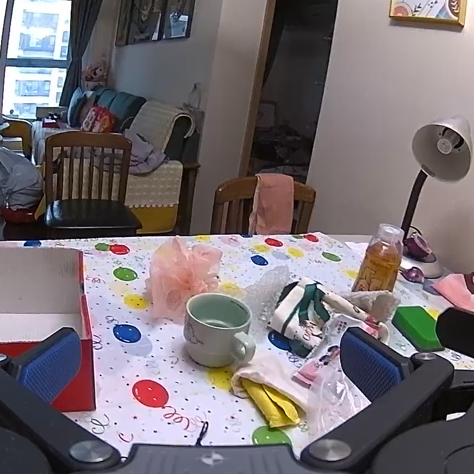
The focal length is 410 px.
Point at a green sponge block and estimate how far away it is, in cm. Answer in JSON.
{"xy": [412, 322], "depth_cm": 64.6}
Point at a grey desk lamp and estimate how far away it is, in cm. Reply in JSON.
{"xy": [443, 142], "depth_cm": 75.6}
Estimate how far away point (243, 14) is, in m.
2.194
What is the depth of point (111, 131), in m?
3.189
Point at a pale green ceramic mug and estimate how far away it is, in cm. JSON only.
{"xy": [225, 343], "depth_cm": 50.2}
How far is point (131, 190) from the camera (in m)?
2.162
